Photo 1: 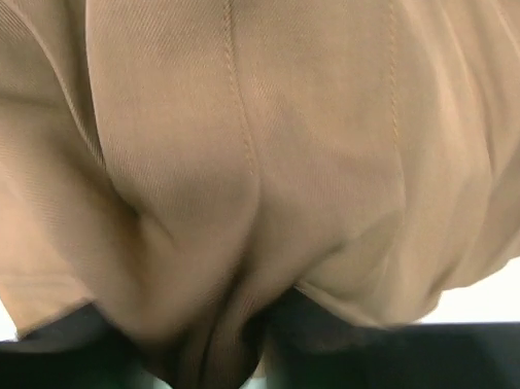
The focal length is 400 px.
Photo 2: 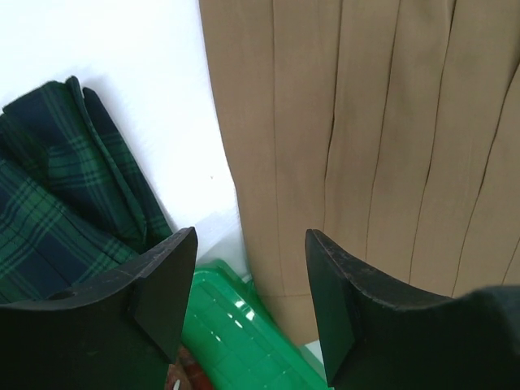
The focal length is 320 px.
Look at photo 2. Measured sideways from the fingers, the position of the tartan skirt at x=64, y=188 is 16.1 centimeters left.
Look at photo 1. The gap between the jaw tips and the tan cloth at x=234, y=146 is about 6.5 centimeters.
